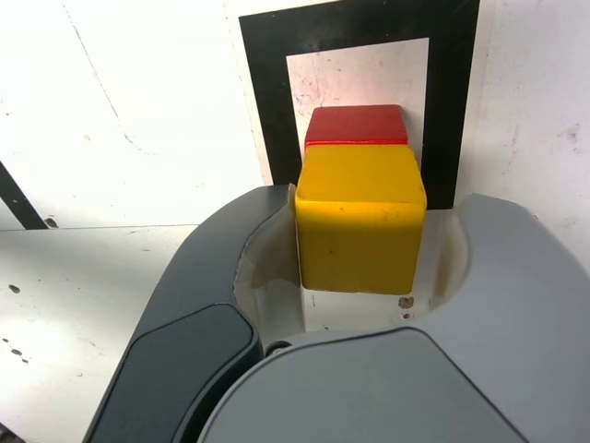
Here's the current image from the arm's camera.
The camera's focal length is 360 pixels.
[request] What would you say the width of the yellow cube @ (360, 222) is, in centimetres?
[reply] 3.7
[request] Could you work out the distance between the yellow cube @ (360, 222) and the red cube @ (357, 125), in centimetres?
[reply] 5.9
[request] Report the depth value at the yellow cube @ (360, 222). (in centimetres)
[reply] 10.8
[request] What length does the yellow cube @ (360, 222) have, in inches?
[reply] 2.1
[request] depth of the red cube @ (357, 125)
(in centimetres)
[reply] 15.0
